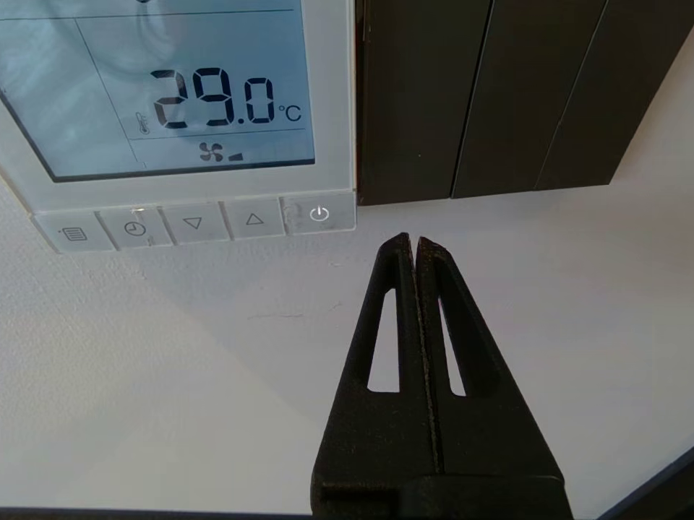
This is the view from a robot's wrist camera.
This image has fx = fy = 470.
Is the white wall control panel located at column 150, row 93 in excess of 70 millimetres from the lens? Reply YES or NO.
YES
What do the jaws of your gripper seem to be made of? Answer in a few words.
Black plastic
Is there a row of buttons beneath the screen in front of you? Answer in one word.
Yes
For this image, determine the depth of pixel column 527, row 69. Tell me briefly.
110 millimetres, roughly.
what is distance of the power button located at column 318, row 214 to the camera
Tell me briefly.
129 millimetres, roughly.
So how far away from us is the spot located at column 489, row 93 in this picture? Tell me briefly.
That's 114 millimetres.
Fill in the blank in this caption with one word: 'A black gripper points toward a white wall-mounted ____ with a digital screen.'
thermostat
